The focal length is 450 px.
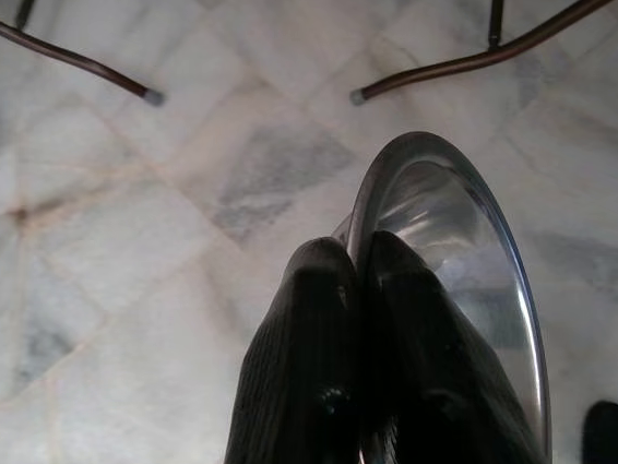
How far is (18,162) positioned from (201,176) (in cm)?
36.3

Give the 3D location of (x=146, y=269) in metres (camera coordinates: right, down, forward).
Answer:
(-0.277, 0.064, 0.754)

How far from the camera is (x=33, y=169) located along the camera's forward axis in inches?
32.52

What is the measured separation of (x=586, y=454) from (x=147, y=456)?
64.6 centimetres

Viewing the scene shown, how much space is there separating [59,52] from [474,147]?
73.1 cm

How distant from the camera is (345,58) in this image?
818mm

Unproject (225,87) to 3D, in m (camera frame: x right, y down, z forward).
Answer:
(-0.158, -0.271, 0.824)

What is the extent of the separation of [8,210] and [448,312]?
0.94 meters

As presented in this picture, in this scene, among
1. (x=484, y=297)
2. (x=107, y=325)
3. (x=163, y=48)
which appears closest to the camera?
(x=484, y=297)

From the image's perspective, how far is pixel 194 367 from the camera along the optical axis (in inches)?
27.85

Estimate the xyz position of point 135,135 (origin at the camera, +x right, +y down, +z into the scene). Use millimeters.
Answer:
(-324, -179, 820)

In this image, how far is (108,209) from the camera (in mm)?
792

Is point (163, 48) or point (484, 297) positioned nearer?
point (484, 297)

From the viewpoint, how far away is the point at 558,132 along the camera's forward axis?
2.619ft

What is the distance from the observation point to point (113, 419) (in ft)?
2.30

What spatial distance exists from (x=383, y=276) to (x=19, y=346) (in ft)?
2.81

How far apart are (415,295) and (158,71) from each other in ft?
2.93

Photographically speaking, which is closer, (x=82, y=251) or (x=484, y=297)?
(x=484, y=297)

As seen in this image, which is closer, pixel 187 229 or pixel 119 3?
pixel 187 229

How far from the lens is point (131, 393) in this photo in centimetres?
70.7

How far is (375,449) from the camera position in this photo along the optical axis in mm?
71

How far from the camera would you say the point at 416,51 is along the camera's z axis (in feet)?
2.67

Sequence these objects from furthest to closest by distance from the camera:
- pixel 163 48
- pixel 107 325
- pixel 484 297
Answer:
1. pixel 163 48
2. pixel 107 325
3. pixel 484 297
